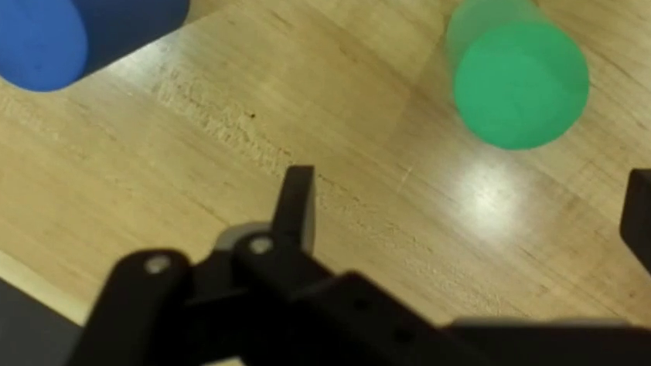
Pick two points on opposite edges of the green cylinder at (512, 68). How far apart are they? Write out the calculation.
Real size ≈ 3.7 cm
Opposite edges: (463, 121), (554, 25)
Apparent size = sqrt((554 - 463)^2 + (121 - 25)^2) = 132 px
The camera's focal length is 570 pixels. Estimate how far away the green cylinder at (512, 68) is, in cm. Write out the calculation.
Depth = focal length * real size / apparent size = 570 * 3.7 / 132 = 16.0 cm
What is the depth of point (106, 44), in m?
0.187
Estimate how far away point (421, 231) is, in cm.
27.5
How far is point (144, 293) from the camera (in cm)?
9.7
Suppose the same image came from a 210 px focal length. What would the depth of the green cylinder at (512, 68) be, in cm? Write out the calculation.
Depth = focal length * real size / apparent size = 210 * 3.7 / 132 = 5.9 cm
